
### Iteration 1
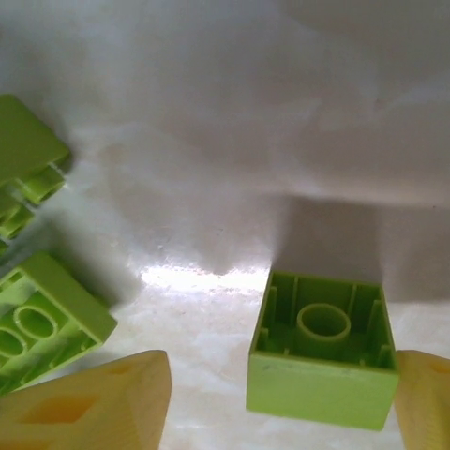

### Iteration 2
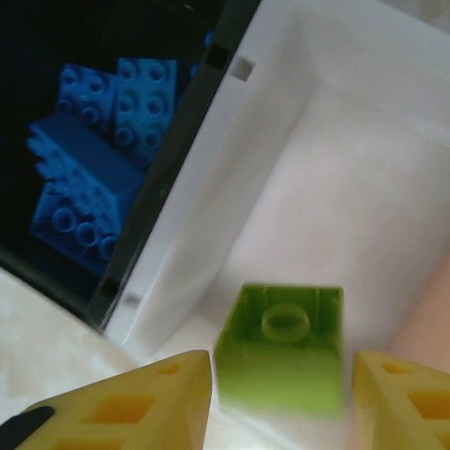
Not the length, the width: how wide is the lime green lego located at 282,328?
Close to 0.033 m.

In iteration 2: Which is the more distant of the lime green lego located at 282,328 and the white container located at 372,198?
The white container, I'd say.

